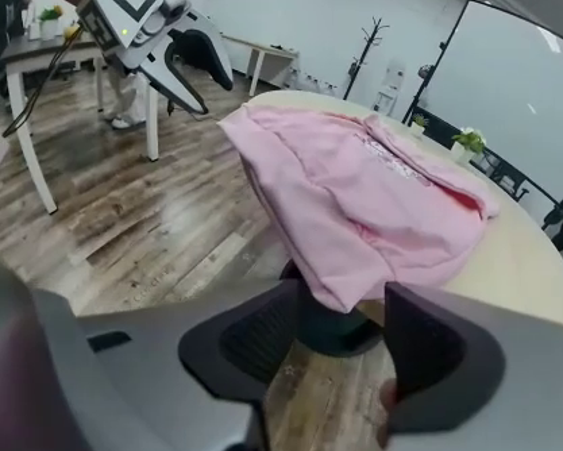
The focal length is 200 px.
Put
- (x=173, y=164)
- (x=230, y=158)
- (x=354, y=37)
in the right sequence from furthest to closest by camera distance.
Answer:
(x=354, y=37)
(x=230, y=158)
(x=173, y=164)

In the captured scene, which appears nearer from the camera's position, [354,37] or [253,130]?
[253,130]

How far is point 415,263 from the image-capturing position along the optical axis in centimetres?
16.4

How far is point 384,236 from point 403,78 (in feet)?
10.704

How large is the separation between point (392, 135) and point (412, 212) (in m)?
0.286

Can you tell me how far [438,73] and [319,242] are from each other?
151.1cm

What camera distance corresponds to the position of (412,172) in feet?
1.007

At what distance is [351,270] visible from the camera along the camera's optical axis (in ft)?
0.527

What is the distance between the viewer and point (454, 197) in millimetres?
270

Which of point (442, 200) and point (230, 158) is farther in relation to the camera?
point (230, 158)

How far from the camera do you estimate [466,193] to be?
0.261 meters

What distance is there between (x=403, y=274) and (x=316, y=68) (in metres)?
3.618

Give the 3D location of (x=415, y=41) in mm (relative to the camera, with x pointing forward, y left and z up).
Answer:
(1704, -1741, 2589)

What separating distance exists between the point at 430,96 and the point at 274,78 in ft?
10.102

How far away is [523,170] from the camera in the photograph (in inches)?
24.06

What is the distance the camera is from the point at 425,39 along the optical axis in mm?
1612

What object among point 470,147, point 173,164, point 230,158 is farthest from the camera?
point 230,158

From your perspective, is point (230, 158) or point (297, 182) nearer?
point (297, 182)

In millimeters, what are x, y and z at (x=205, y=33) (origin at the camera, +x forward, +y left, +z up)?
(182, 108, 218)

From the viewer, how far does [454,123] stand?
0.871m

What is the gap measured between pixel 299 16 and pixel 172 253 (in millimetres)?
3811

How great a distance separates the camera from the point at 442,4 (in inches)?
46.48

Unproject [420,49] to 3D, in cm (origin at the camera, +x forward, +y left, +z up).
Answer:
(172.9, -182.9, 247.0)
